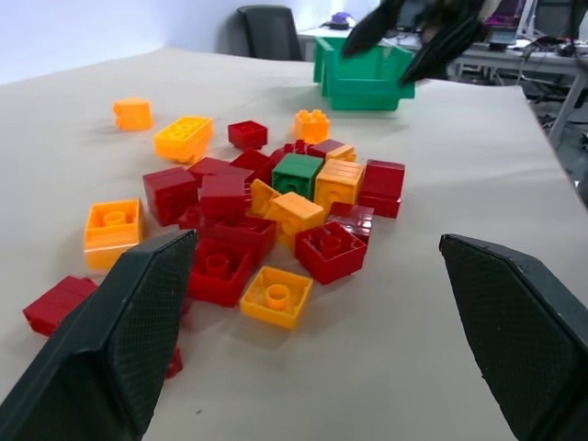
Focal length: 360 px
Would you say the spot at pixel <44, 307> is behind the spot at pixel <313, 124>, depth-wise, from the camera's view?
nope
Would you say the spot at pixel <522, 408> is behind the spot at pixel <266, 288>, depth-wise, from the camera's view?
nope
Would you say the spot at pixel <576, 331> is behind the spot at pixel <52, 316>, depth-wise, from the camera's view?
nope
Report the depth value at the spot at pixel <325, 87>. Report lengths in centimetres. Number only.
56.9
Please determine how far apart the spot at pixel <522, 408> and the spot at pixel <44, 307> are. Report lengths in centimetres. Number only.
20.0
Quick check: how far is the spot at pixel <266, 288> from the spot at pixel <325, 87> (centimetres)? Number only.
44.4
